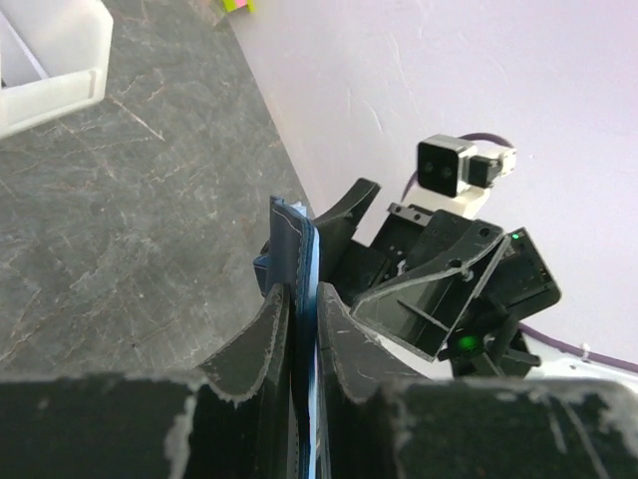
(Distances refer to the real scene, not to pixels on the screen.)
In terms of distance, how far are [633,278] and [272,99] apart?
0.67 metres

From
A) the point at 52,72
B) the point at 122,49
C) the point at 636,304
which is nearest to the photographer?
the point at 52,72

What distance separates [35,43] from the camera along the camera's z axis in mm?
318

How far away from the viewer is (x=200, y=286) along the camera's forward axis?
415 millimetres

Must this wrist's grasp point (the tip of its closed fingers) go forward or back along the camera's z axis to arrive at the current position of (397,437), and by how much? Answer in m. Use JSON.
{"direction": "back", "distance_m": 0.117}

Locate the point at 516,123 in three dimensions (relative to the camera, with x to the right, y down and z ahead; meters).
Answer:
(0.314, -0.184, 0.688)

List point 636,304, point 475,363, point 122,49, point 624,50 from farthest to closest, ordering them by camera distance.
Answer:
point 636,304 → point 624,50 → point 122,49 → point 475,363

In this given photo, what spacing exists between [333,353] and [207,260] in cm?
37.0

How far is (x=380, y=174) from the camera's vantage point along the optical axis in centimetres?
76.6

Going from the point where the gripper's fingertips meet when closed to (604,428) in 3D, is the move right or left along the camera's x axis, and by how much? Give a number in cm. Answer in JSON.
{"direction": "right", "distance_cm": 2.7}

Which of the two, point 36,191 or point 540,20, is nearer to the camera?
point 36,191

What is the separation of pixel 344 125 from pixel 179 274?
481 mm

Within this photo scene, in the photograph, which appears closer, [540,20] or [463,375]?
[463,375]

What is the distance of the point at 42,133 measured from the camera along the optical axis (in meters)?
0.32

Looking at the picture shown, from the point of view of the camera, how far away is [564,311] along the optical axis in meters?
0.71

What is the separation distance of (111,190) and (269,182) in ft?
1.04

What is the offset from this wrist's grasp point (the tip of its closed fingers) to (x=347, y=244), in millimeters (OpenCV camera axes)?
(28, -14, 208)

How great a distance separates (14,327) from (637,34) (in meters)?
0.81

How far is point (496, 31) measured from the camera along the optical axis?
0.68 m

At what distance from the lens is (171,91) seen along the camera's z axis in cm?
50.4

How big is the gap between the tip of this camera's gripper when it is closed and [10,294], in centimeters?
20.8

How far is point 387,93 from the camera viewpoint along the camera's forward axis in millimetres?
744

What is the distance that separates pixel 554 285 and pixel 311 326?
30.9 cm

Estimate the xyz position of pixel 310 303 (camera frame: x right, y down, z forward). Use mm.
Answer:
(-2, 18, 121)

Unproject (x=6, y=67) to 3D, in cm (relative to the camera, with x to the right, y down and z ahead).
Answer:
(-21.9, -12.0, 29.4)

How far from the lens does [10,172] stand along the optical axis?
28.2cm
